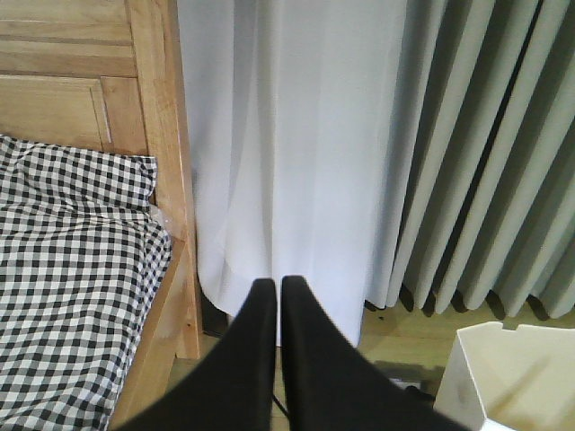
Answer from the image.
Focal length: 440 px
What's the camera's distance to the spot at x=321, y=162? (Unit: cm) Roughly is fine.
94 centimeters
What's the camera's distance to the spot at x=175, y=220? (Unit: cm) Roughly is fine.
91 centimeters
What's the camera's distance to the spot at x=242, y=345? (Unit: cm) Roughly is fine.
8 centimeters
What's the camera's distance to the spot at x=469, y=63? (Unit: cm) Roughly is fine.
92 centimeters
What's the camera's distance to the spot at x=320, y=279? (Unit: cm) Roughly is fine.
106 centimeters
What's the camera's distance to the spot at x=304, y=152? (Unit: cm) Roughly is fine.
91 centimeters
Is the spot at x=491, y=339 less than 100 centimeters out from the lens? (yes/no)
yes
